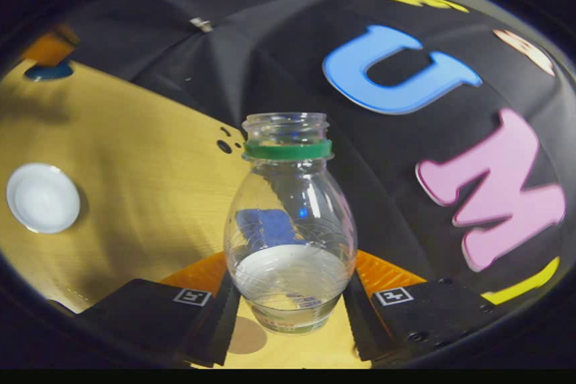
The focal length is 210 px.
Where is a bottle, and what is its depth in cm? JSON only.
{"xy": [291, 249], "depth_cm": 8.4}
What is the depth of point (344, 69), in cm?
46.4
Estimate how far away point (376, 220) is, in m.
0.423
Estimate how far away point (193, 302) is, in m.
0.065
